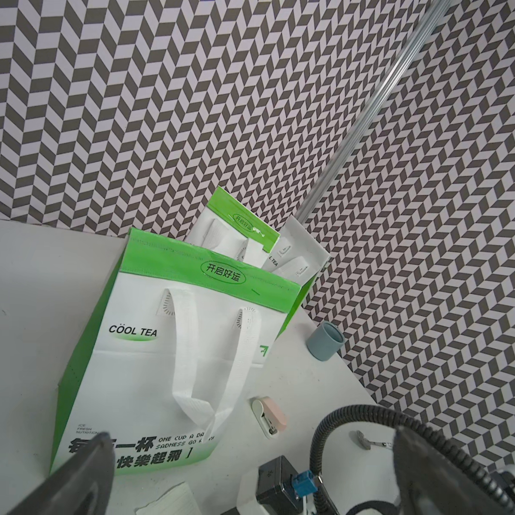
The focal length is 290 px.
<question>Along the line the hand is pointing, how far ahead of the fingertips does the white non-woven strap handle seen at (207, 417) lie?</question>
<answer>5.8 inches</answer>
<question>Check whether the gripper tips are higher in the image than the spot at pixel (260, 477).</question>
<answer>yes</answer>
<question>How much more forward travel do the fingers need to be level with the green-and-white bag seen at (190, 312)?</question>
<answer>6.5 inches</answer>
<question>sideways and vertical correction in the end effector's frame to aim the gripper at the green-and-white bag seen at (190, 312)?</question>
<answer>left: 1.8 inches, down: 2.5 inches</answer>
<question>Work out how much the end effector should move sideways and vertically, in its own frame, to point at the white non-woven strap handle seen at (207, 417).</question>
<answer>left: 1.4 inches, down: 6.8 inches</answer>
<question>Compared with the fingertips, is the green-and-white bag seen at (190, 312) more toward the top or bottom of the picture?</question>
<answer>top</answer>
